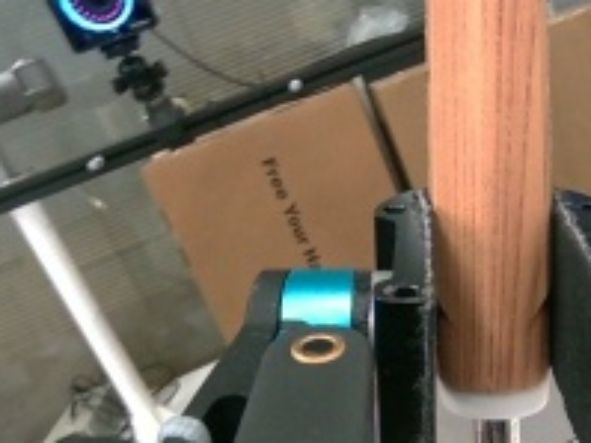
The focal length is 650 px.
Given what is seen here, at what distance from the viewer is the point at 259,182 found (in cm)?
186.3

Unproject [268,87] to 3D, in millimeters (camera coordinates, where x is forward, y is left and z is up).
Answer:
(1104, 40, 223)

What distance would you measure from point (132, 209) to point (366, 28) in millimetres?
1134

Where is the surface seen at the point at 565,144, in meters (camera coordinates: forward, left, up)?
(1.823, -0.805, 0.233)

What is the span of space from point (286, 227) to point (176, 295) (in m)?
0.986

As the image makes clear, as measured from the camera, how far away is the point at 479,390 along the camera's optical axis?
94 mm

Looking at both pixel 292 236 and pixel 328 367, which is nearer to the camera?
pixel 328 367

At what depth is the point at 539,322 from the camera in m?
0.094

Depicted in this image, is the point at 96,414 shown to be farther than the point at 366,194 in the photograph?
Yes

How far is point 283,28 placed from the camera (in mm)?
2634

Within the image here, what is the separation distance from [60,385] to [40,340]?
0.199m

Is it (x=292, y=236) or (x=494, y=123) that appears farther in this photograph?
(x=292, y=236)

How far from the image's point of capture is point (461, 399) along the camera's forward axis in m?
0.095

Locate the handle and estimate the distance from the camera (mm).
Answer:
[485,120], 89 mm

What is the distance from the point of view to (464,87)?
8.9cm

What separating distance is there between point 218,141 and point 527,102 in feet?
5.842

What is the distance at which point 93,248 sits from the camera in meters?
2.677

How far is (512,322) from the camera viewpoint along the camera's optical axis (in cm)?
9.2
